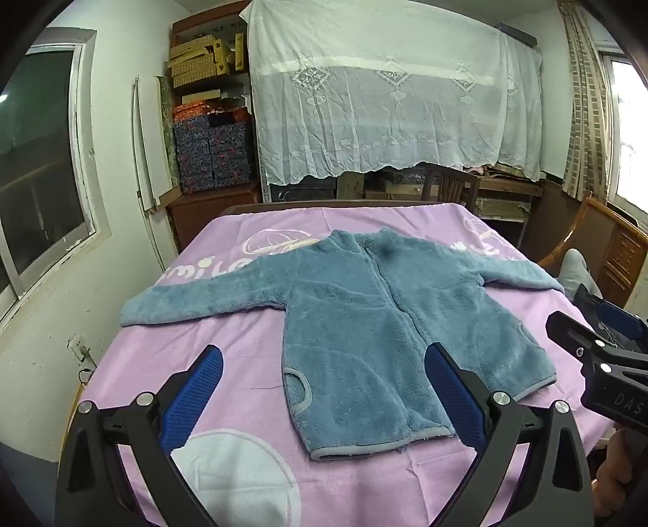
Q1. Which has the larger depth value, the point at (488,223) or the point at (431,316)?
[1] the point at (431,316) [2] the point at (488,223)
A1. [2]

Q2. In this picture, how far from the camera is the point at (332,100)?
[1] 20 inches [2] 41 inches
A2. [2]

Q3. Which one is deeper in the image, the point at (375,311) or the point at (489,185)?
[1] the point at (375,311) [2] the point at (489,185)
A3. [2]

